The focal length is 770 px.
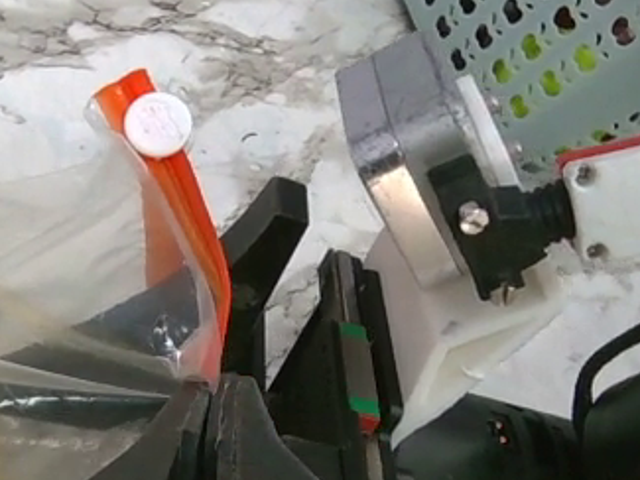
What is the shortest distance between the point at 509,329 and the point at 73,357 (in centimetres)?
13.3

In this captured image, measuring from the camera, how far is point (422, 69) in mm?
154

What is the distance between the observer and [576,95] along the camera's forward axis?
412 mm

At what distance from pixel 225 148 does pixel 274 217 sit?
0.582 ft

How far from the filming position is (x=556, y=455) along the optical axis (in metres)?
0.206

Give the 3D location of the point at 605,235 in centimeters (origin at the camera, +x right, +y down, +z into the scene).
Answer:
(5.0, -0.1, 14.0)

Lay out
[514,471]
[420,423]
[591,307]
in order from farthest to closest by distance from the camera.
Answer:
[591,307] → [514,471] → [420,423]

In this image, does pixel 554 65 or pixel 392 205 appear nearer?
pixel 392 205

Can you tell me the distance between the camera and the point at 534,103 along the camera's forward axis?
43.0 centimetres

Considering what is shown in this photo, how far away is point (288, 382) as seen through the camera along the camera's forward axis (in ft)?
0.627

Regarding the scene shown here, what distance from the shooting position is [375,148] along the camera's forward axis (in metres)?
0.143

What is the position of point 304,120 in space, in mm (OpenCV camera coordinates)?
(-9, -62, 413)

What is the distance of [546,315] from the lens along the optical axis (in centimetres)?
15.6

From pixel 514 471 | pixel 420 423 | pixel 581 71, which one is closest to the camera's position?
pixel 420 423

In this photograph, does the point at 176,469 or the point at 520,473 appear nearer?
the point at 176,469

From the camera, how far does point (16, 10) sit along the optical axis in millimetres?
338

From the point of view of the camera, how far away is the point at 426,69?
0.504 ft

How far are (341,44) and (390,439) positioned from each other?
326 mm

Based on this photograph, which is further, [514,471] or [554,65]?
[554,65]

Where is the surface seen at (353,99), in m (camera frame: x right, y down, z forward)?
(0.006, -0.028, 0.157)

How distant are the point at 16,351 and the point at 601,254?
177 millimetres

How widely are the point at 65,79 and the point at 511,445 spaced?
24.6 centimetres

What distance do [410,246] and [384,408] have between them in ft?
0.133
